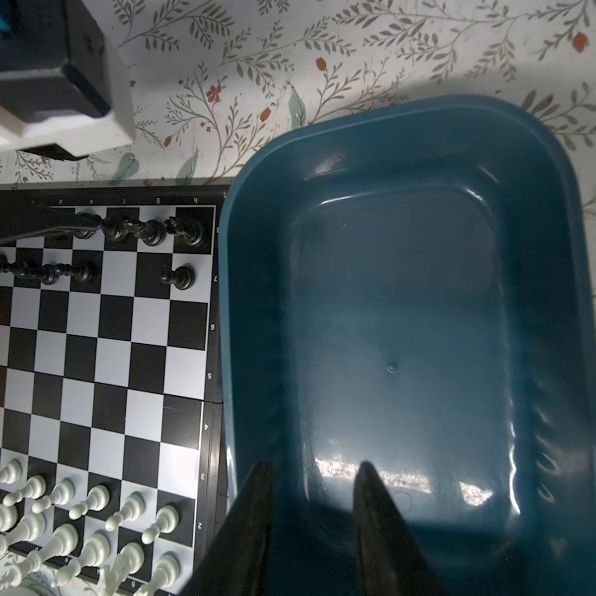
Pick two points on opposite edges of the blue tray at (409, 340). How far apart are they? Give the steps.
Actual size ≈ 16.4 cm
Edges: (222, 364), (594, 341)
Size in pixels = √((594 - 222)² + (364 - 341)²) = 373 px
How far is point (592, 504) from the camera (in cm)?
13.1
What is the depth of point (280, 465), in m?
0.212
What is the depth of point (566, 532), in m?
0.152
